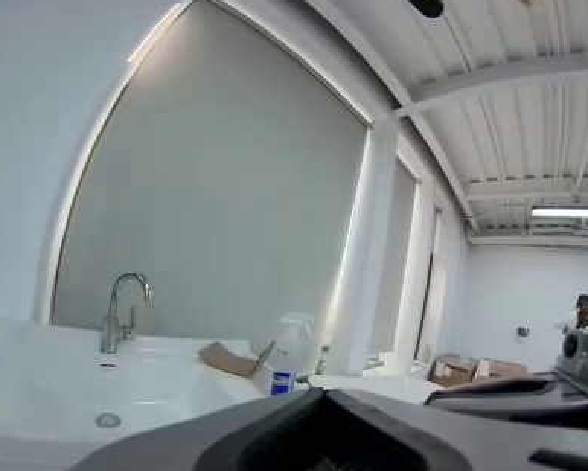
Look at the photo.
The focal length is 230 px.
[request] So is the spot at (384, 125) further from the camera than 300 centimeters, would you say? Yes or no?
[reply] No
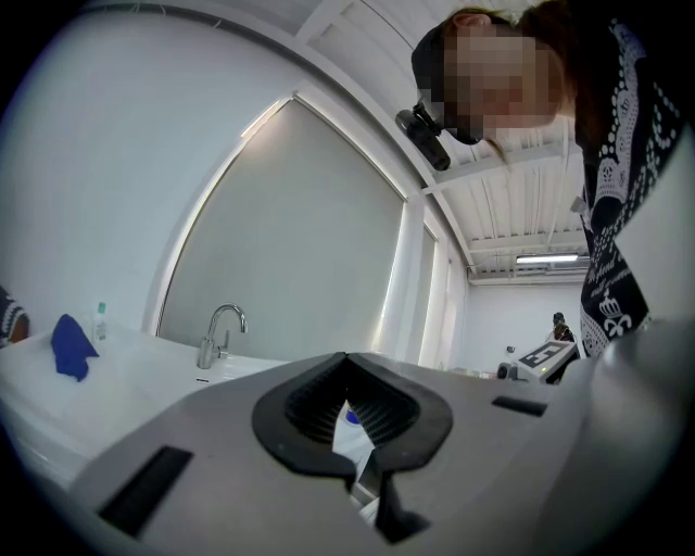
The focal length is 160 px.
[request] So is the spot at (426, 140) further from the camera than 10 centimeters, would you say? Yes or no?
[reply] Yes
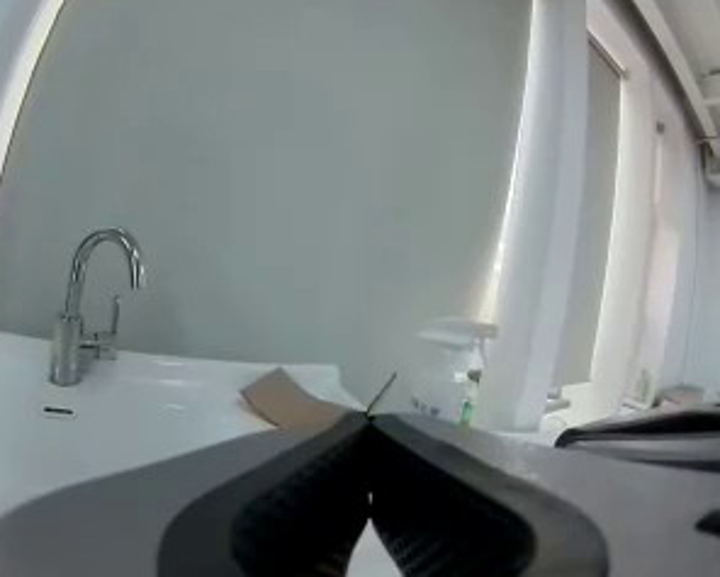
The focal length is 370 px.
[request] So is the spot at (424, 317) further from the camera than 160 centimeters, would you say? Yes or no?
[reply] No
